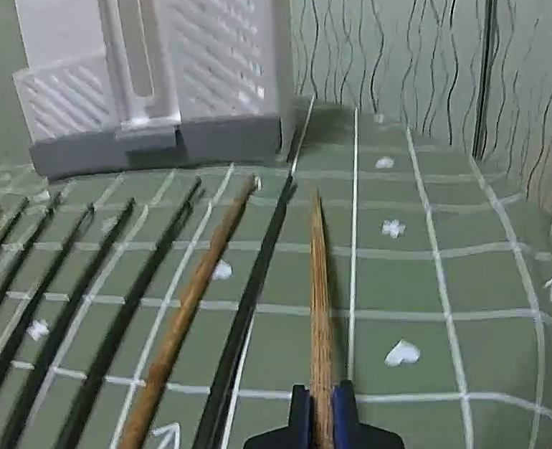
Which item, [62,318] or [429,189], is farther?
[429,189]

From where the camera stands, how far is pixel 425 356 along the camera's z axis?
18.1 centimetres

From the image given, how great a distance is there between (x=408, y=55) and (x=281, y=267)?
0.475 meters

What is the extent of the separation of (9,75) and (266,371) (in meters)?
0.942

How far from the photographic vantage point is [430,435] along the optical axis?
0.147 meters

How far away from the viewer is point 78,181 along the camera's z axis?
1.209 ft

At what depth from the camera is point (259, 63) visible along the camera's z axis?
1.015 feet

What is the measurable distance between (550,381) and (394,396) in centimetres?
8.5

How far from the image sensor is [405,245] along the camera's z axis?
25.1 cm

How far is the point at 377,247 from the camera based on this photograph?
252 millimetres

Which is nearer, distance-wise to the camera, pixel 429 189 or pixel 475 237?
pixel 475 237

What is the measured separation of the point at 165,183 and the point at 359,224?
159mm

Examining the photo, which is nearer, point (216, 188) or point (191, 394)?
point (191, 394)

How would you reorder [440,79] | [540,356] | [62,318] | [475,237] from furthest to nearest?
[440,79], [475,237], [62,318], [540,356]

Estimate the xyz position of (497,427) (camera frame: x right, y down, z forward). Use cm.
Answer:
(9.0, 8.0, 14.8)

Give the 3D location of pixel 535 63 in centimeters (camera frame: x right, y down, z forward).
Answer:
(34.0, -23.4, 49.7)

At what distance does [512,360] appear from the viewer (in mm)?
173

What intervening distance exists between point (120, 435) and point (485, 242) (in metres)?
0.221

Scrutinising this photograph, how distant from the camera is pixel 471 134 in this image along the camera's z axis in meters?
0.601

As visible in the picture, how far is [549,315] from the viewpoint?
0.195m

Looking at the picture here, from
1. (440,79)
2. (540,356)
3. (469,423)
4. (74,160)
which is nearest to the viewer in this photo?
(469,423)

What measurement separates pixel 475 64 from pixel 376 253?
44.7 cm

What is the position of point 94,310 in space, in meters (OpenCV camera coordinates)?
(-0.101, 0.044, 0.226)
